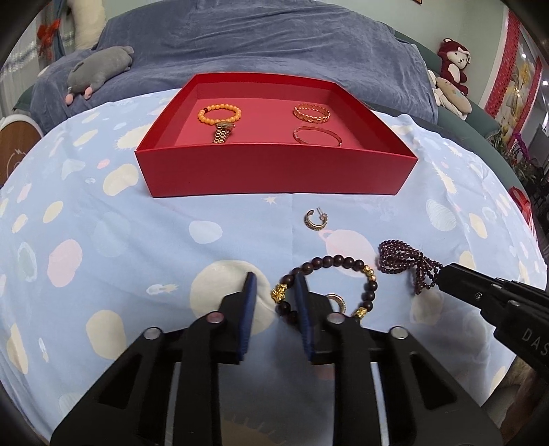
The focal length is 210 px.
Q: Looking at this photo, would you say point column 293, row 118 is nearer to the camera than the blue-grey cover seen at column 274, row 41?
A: yep
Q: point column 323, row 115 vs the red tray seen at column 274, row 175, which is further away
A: point column 323, row 115
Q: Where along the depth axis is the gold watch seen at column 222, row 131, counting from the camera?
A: approx. 21.2 centimeters
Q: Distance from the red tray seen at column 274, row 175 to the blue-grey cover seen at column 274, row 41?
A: approx. 115.9 centimeters
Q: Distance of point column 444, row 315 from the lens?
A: approx. 11.8 centimeters
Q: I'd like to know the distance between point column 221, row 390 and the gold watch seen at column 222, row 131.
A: approx. 23.1 centimeters
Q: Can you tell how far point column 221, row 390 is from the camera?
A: approx. 8.3 centimeters
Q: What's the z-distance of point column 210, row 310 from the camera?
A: approx. 11.2 centimeters
